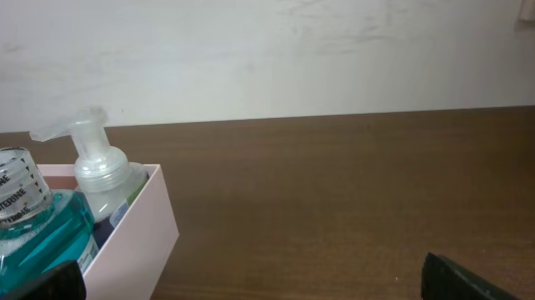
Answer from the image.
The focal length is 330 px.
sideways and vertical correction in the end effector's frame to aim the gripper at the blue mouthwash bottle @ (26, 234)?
left: 11.9 centimeters; down: 4.2 centimeters

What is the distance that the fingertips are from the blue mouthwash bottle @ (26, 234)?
about 14.6 centimeters

